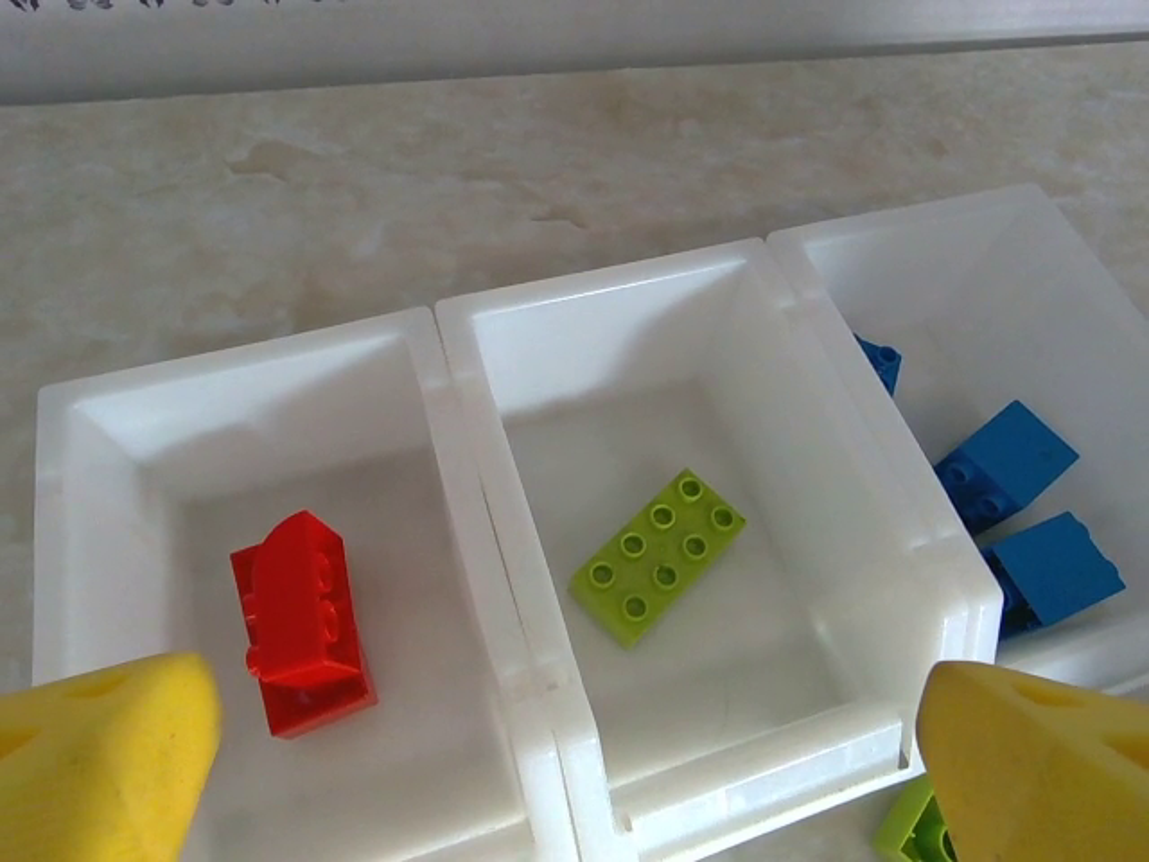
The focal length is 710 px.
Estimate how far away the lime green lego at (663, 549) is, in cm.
26.7
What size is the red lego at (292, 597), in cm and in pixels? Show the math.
Physical size ≈ 6.5 cm
Endpoints: (277, 526), (321, 724)
Apparent size = √((321 − 277)² + (724 − 526)²) = 203 px
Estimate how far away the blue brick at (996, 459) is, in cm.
25.8
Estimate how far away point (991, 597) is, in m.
0.197
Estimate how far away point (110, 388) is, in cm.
21.1
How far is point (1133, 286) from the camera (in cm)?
36.3
